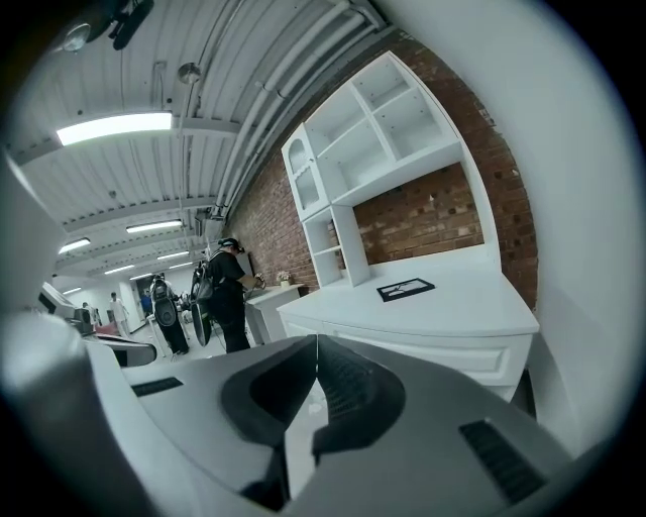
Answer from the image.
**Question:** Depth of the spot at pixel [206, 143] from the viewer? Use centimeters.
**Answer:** 149.7 cm from the camera.

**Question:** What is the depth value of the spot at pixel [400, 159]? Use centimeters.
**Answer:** Its depth is about 57.6 cm.

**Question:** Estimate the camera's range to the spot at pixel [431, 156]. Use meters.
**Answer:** 0.472 m or so.

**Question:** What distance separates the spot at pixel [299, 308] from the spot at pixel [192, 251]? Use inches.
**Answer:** That's roughly 184.0 in.

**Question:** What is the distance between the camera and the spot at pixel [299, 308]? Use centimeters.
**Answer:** Roughly 76.0 cm from the viewpoint.

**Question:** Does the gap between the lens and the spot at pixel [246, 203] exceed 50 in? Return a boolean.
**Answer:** True

